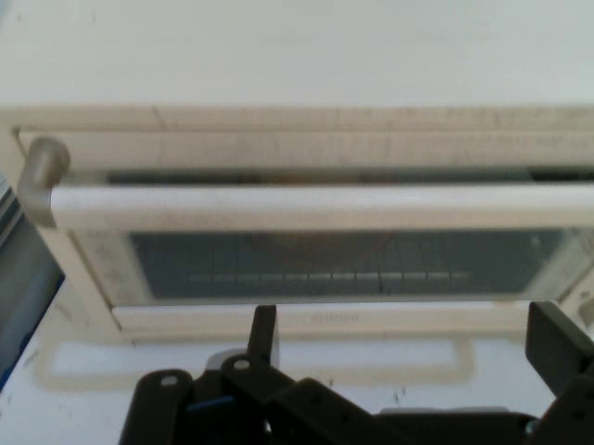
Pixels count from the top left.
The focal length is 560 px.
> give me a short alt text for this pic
cream oven front with long handle
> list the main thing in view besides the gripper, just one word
oven
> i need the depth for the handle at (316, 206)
29 cm
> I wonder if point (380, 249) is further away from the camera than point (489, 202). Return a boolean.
true
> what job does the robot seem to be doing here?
probably opening or closing an oven door
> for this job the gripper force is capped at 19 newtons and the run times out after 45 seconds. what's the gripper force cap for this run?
the gripper force is capped at 19 newtons.
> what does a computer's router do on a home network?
passes data between devices and the internet
